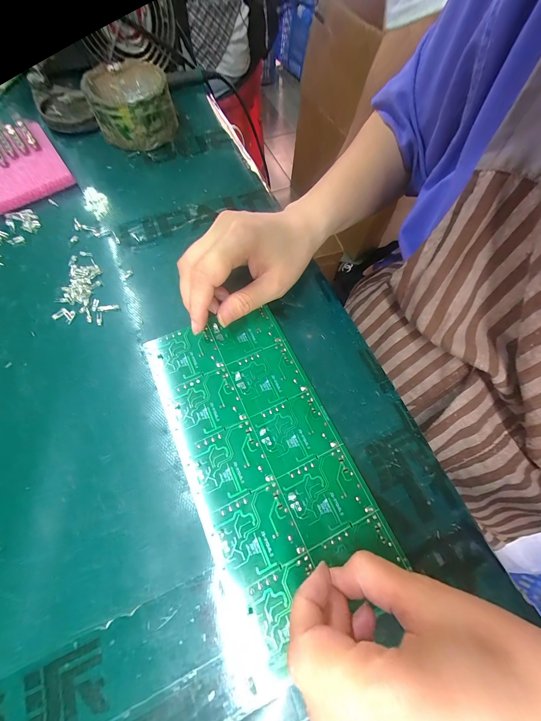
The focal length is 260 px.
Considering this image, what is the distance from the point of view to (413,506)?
17.8cm

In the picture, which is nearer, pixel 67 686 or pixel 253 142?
pixel 67 686

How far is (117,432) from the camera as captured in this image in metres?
0.193

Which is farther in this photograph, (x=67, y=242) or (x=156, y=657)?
(x=67, y=242)

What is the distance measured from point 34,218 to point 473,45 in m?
0.385

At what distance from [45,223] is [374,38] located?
108.1 cm

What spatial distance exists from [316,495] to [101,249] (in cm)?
29.2

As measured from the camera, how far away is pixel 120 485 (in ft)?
0.589

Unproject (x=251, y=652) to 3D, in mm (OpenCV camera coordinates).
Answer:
(-11, 165, 146)

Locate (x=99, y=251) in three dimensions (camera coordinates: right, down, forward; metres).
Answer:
(-0.167, -0.106, 0.252)

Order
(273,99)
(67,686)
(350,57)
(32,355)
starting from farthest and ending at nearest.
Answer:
(273,99)
(350,57)
(32,355)
(67,686)

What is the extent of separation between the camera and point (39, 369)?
0.205 m

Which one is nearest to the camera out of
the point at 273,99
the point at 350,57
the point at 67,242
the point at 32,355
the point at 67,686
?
the point at 67,686

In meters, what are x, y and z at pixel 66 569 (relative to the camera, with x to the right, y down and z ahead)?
(-0.126, 0.130, 0.160)

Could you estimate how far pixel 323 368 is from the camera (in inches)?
8.54

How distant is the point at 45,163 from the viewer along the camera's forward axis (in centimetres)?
27.3

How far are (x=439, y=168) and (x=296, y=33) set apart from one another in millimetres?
1954

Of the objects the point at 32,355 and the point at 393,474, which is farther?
the point at 32,355

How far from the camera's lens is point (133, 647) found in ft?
0.483

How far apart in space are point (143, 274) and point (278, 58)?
6.053 feet

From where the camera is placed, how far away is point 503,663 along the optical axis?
87 mm

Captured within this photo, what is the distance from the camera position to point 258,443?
184 mm
